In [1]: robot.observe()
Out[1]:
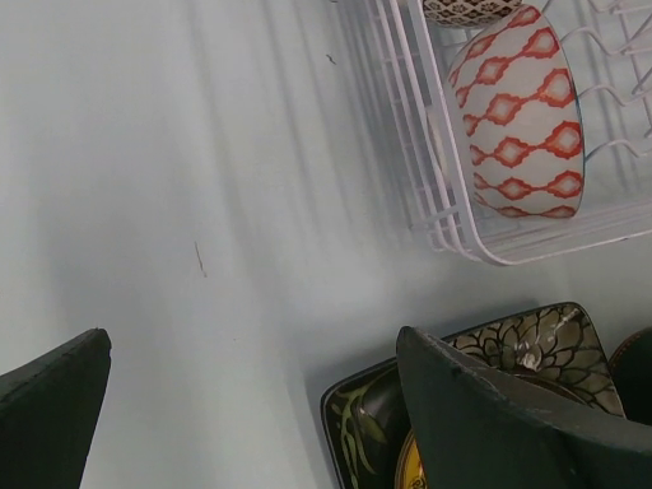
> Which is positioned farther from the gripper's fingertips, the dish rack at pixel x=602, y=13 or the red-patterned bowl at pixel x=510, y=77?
the dish rack
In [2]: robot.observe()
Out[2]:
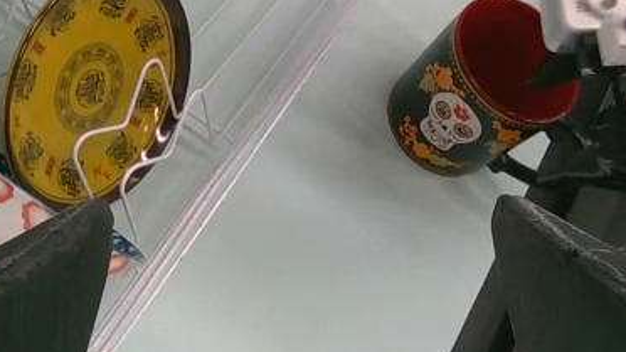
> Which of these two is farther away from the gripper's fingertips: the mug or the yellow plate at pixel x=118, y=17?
the mug
